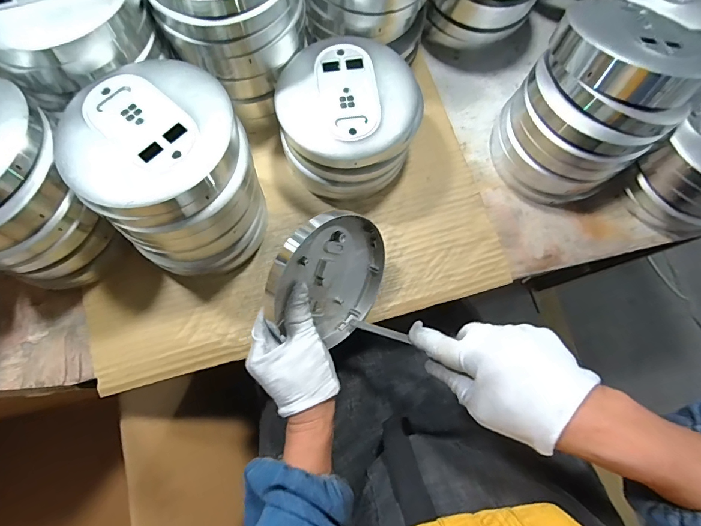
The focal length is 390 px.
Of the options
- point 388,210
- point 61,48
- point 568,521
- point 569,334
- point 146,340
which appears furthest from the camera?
point 569,334

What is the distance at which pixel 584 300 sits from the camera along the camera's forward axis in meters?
1.159

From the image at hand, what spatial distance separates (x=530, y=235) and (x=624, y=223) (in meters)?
0.107

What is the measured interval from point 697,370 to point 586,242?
3.437 feet

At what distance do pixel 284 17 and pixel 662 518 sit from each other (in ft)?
1.614

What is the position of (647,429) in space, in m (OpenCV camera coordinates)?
(0.191, 0.108, 0.270)

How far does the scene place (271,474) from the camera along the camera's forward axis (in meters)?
0.306

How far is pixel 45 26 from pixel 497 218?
45.5cm

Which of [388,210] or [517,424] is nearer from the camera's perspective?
[517,424]

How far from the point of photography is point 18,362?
37.7cm

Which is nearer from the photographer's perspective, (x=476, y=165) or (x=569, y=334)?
(x=476, y=165)

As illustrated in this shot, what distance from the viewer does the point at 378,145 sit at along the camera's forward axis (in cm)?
36.4

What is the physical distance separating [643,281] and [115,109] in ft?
4.459

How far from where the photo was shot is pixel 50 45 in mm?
290

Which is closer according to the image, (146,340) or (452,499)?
(452,499)

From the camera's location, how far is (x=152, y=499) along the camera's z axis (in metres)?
0.444

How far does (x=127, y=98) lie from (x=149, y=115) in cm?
2.7

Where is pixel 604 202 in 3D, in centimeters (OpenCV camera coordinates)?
(28.8, -6.9, 47.3)

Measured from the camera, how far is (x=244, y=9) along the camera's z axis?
0.340 metres

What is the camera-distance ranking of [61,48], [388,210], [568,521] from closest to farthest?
[568,521] → [61,48] → [388,210]

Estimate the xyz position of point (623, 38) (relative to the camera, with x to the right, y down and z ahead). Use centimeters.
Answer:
(22.9, -19.0, 35.0)

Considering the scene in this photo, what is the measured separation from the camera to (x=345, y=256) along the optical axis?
377 millimetres

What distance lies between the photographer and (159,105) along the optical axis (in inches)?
11.28
